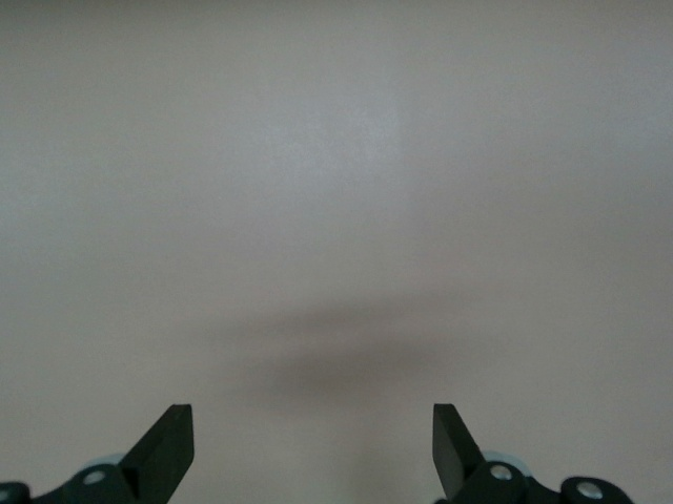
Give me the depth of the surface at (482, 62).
Somewhere near 56.3 cm.
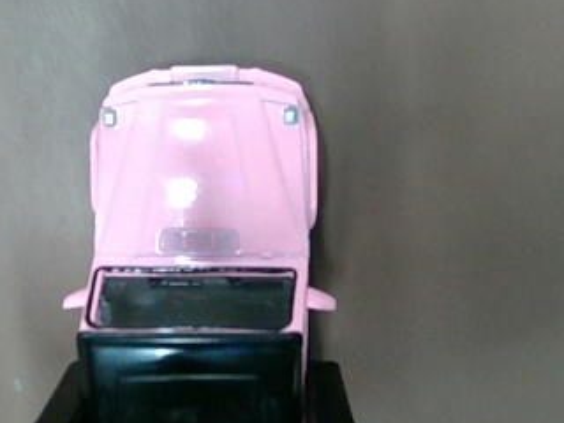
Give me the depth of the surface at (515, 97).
Somewhere near 16.6 cm.
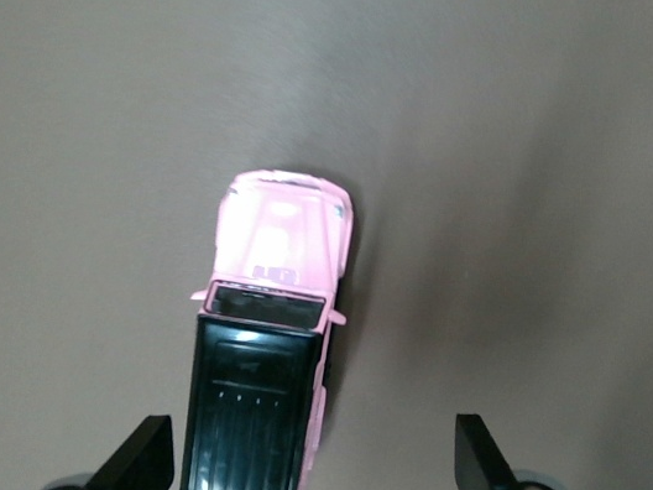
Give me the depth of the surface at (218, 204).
Somewhere near 20.6 cm.
